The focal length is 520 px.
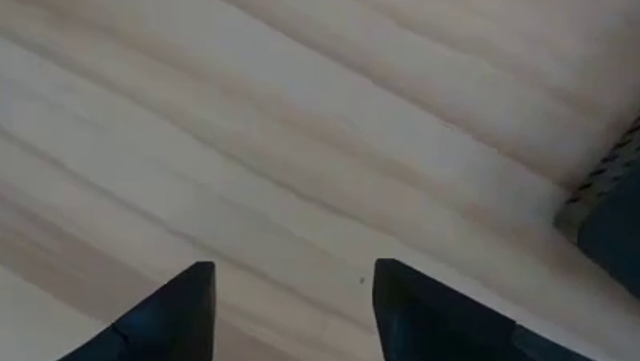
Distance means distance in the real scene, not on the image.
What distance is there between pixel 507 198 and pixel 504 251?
0.071ft

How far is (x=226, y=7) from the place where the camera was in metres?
0.216

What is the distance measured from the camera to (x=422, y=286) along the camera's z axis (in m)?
0.096

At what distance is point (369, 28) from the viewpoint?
0.220m

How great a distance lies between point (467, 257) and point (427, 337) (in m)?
0.144

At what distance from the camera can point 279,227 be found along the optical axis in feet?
0.708

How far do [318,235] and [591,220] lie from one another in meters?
0.095

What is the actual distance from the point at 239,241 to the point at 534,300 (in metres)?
0.122

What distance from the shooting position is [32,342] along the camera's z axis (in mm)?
206

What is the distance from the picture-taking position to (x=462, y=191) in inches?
8.73

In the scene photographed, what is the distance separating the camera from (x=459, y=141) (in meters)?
0.222

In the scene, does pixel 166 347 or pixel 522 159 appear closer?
pixel 166 347

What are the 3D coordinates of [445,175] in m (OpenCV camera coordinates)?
(0.050, -0.002, 0.221)

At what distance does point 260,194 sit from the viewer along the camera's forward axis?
216mm

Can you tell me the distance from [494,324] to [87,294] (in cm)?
18.1

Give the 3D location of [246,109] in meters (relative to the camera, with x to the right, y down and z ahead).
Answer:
(-0.031, -0.029, 0.216)

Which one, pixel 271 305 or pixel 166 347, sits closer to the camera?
pixel 166 347

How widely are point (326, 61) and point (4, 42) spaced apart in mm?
139

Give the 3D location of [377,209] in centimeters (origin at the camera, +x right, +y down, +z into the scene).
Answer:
(2.3, 1.2, 21.9)

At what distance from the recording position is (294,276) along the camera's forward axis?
21.6cm

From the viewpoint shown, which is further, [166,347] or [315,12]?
[315,12]
